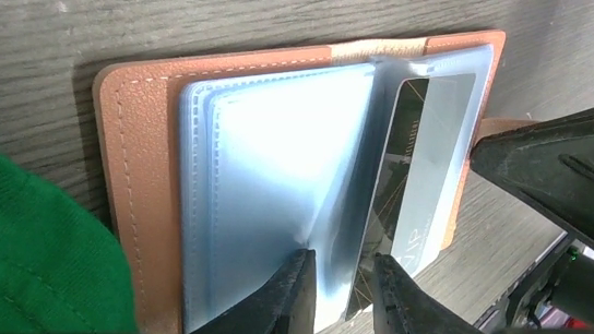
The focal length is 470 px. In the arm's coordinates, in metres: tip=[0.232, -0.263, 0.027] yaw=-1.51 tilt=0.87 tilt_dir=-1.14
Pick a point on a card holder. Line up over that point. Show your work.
Card holder: pixel (135, 177)
Going straight down, the gripper lands at: (322, 246)
Error right in the picture ≈ -0.050 m
Error up in the picture ≈ 0.047 m
Picture right, in the arm's axes = (cos(yaw), sin(yaw)) = (cos(-1.51), sin(-1.51)) = (0.061, -0.998)
Picture up, in the arm's axes = (-sin(yaw), cos(yaw)) = (0.998, 0.061)
Move = error right × picture right + error up × picture up = -0.050 × (0.061, -0.998) + 0.047 × (0.998, 0.061) = (0.044, 0.053) m
New position = tip + move = (0.232, -0.263) + (0.044, 0.053) = (0.276, -0.210) m
Length of the move = √(0.044² + 0.053²) = 0.069 m
Lined up before moving (within 0.02 m)? 0.069 ≥ 0.02, so no
